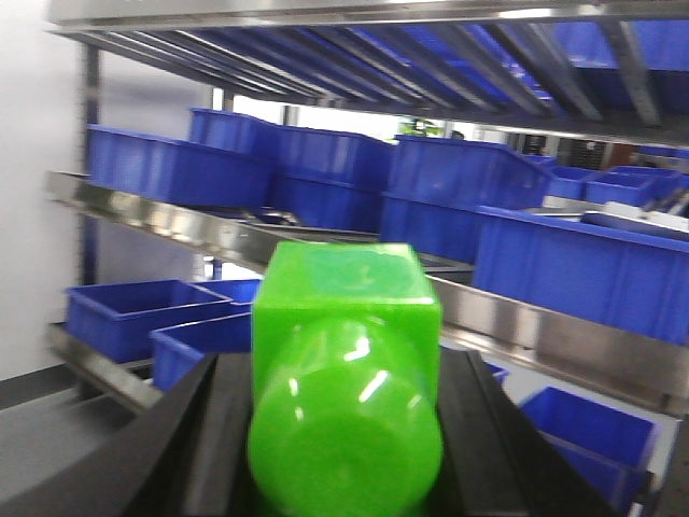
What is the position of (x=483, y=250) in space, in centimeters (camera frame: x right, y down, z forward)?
(29.2, 3.1, 101.0)

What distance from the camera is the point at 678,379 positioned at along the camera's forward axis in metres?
0.762

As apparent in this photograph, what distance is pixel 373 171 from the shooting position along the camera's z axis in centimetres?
157.7

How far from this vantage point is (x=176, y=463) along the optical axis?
0.084 m

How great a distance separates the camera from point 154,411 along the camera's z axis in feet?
0.303

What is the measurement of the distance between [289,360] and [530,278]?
3.061ft

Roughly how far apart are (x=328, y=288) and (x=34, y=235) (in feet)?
7.337

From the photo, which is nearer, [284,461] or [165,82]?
[284,461]

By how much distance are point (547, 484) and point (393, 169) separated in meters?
1.343

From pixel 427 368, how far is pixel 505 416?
16 mm

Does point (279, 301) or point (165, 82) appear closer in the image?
point (279, 301)

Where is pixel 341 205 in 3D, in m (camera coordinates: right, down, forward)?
(0.033, -0.085, 1.538)

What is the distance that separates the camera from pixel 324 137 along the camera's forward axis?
1589 mm

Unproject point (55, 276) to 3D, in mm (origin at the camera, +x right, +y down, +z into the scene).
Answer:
(-1110, 170, 2161)

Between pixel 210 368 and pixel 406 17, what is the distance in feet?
3.266

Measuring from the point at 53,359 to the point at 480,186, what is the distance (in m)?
1.885

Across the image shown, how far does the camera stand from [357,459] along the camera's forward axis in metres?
0.082

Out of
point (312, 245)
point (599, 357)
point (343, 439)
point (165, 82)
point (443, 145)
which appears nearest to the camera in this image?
point (343, 439)

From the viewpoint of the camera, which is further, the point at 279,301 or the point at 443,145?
the point at 443,145

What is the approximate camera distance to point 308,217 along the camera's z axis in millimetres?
1619

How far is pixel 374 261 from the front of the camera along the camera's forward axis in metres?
0.112

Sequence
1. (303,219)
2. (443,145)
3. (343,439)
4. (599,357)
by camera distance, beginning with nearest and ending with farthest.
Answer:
(343,439), (599,357), (443,145), (303,219)

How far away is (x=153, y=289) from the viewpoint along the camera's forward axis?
7.647 feet
